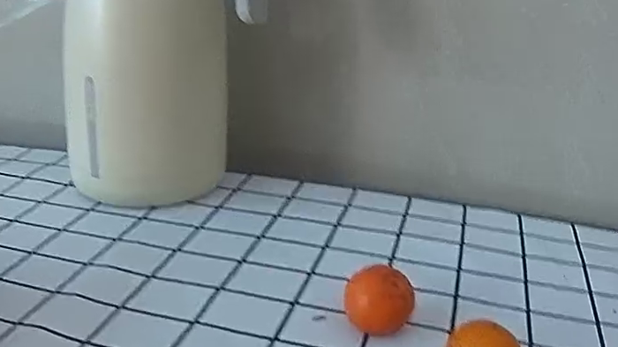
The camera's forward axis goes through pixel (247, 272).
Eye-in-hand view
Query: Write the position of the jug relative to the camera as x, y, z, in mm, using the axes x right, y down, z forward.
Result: (-73, -185, 458)
